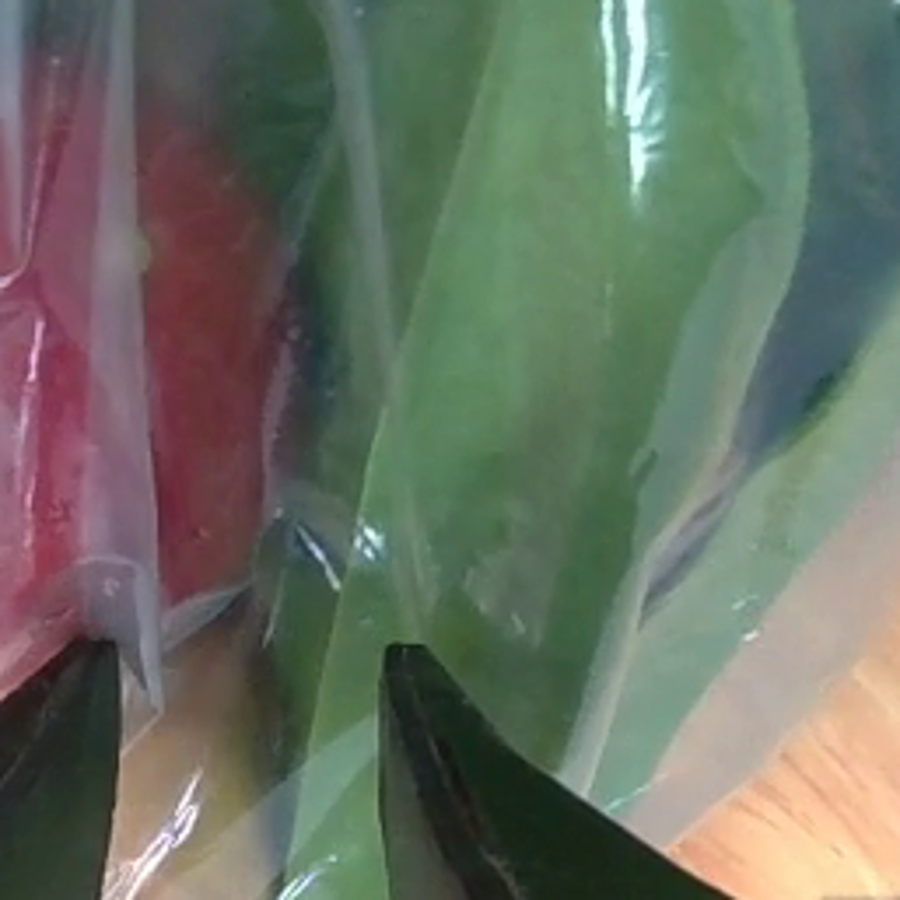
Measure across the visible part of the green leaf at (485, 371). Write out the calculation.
Physical span ~ 4.8 cm
Endpoints: (329, 337), (729, 426)
Span in the image = sqrt((729 - 329)**2 + (426 - 337)**2) = 410 px
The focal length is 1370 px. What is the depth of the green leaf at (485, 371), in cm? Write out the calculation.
Distance = focal length * physical span / span in the image = 1370 * 4.8 / 410 = 16.0 cm
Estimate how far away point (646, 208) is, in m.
0.150
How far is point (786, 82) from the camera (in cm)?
14.8
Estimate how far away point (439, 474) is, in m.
0.159
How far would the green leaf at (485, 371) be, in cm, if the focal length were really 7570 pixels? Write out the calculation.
Distance = focal length * physical span / span in the image = 7570 * 4.8 / 410 = 88.6 cm
